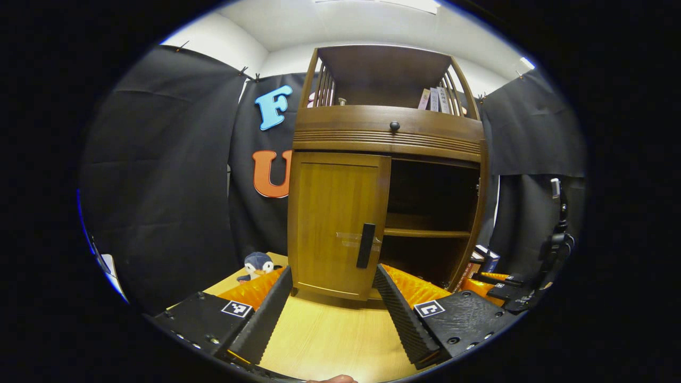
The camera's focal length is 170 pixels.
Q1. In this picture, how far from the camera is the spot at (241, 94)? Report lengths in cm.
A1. about 84 cm

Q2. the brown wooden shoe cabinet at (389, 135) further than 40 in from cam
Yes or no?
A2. no

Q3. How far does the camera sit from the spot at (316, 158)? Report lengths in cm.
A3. about 44 cm

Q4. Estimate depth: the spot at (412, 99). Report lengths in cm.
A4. about 70 cm

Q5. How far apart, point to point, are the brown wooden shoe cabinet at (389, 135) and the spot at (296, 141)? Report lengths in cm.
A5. about 25 cm

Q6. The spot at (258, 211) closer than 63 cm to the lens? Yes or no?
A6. no

